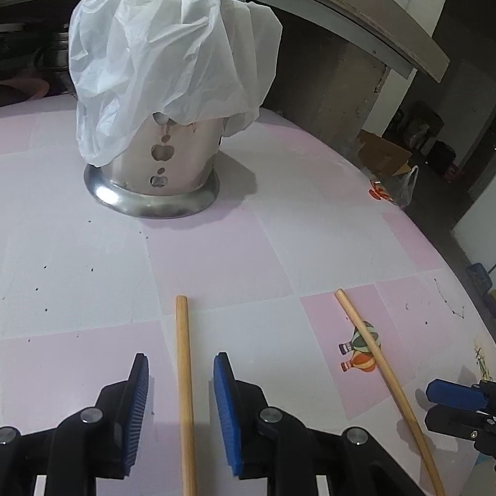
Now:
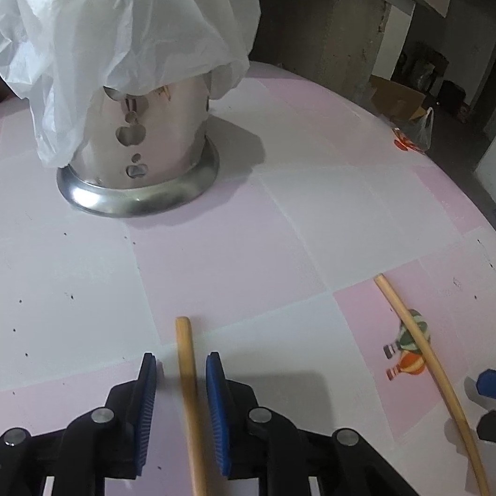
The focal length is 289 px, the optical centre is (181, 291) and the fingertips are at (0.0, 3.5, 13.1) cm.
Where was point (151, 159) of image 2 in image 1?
[171, 174]
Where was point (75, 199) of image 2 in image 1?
[98, 195]
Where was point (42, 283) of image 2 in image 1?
[64, 256]
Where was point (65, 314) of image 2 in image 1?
[82, 282]
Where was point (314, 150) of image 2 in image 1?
[299, 190]
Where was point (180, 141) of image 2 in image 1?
[194, 165]
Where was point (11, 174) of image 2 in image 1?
[40, 162]
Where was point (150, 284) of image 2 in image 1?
[157, 270]
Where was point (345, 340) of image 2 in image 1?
[307, 334]
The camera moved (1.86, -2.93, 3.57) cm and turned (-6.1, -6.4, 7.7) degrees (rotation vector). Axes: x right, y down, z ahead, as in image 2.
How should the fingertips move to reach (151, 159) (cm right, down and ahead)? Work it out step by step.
In image 1: (171, 174)
Lens distortion: large, but it mostly cancels out here
Without the rotation = (171, 174) rotated by (6.1, 6.4, -7.7) degrees = (185, 137)
Disparity in x = 185 − 151 = 34 px
Pixels from centre = 185 − 181 = 4 px
Depth = (focal length × move right − pixels from centre × move ahead) ÷ disparity = (289 × 1.86 − 4 × 3.57) ÷ 34 = (537.54 − 14.28) ÷ 34 = 523.26 ÷ 34 = 15.4 cm
Right of the camera ≈ -1.8 cm
Down from the camera ≈ -7.6 cm
From the fingertips = (right, down, depth) − fingertips = (-1.8, -7.6, 15.4) − (0.0, 3.5, 13.1) = (-1.8, -11.1, 2.3) cm
Between the fingers? no
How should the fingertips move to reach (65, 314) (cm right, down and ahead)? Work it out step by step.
In image 1: (82, 282)
Lens distortion: small
Without the rotation = (82, 282) rotated by (6.1, 6.4, -7.7) degrees = (114, 263)
Disparity in y = 263 − 314 = -51 px
Pixels from centre = 263 − 291 = -28 px
Depth = (focal length × move down − pixels from centre × move ahead) ÷ disparity = (289 × (-2.93) − (-28) × 3.57) ÷ (-51) = (-846.77 − (-99.96)) ÷ (-51) = -746.81 ÷ (-51) = 14.6 cm
Right of the camera ≈ -6.3 cm
Down from the camera ≈ 1.3 cm
From the fingertips = (right, down, depth) − fingertips = (-6.3, 1.3, 14.6) − (0.0, 3.5, 13.1) = (-6.3, -2.2, 1.5) cm
Between the fingers? no
